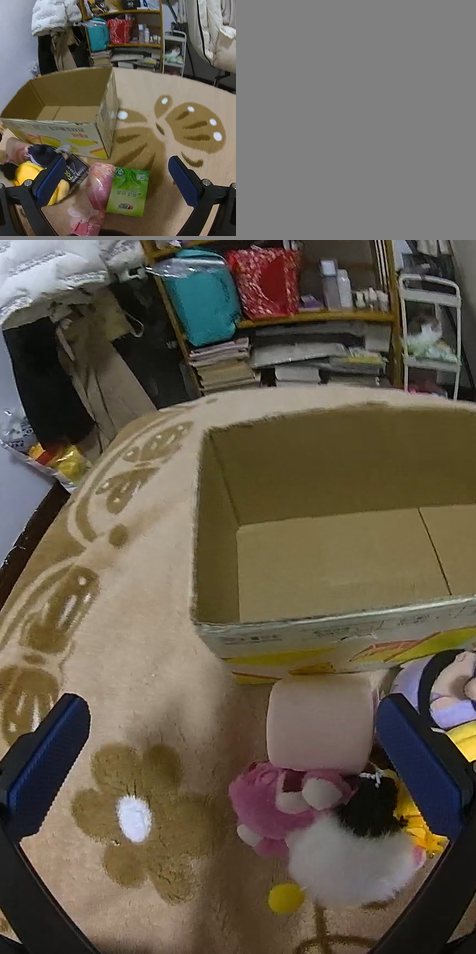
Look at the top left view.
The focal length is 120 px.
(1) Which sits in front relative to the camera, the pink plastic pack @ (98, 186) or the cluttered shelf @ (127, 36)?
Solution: pink plastic pack
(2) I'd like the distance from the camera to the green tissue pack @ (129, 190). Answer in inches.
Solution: 5.9
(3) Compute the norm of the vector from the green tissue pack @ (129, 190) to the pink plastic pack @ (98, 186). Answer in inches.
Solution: 1.9
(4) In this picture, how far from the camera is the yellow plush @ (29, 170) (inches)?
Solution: 5.4
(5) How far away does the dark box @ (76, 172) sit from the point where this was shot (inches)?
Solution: 7.3
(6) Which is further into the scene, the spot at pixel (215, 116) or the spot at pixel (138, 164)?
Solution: spot at pixel (215, 116)
